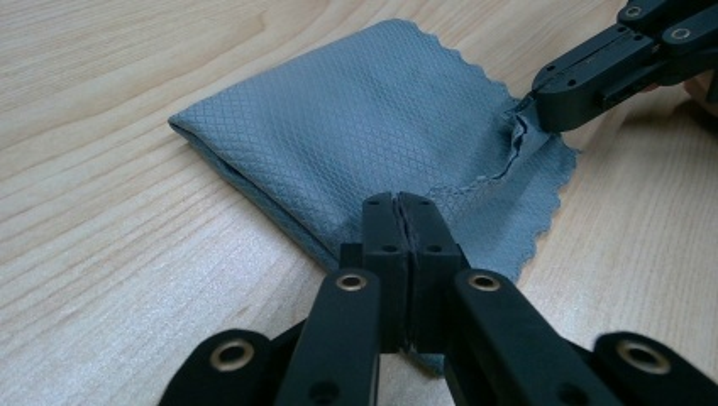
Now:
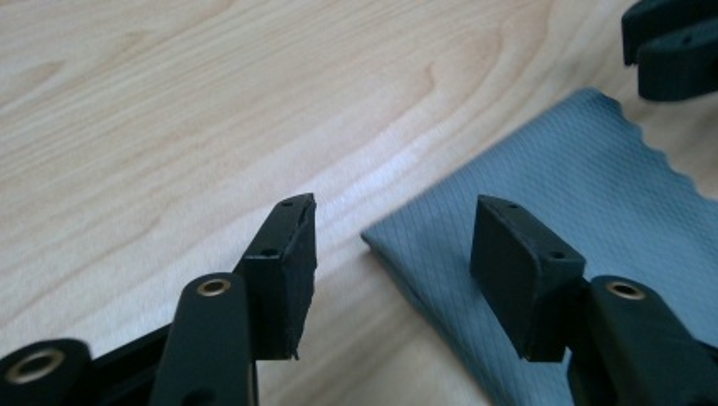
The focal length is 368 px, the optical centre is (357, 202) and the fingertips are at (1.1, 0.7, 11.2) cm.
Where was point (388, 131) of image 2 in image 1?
[217, 60]
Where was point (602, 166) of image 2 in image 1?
[405, 60]
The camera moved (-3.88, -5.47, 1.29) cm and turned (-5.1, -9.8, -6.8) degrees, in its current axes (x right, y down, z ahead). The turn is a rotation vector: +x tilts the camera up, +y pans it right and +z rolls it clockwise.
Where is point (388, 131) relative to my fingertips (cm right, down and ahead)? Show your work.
In image 1: (217, 60)
Lens distortion: small
Without the rotation = (217, 60) rotated by (5.1, 9.8, 6.8) degrees = (300, 16)
Shift in y = 16 − 131 = -115 px
Pixels from centre = 16 − 202 = -186 px
Depth = (focal length × move down − pixels from centre × move ahead) ÷ shift = (368 × (-5.47) − (-186) × 1.29) ÷ (-115) = (-2012.96 − (-239.94)) ÷ (-115) = -1773.02 ÷ (-115) = 15.4 cm
Right of the camera = (x − centre x) × depth ÷ focal length = (388 − 357) × 15.4 ÷ 368 = 1.3 cm
Down from the camera = (y − centre y) × depth ÷ focal length = (131 − 202) × 15.4 ÷ 368 = -3.0 cm
Offset = (right, down, depth) − fingertips = (1.3, -3.0, 15.4) − (1.1, 0.7, 11.2) = (0.2, -3.7, 4.2) cm
Would closing now pinch that exact spot? no
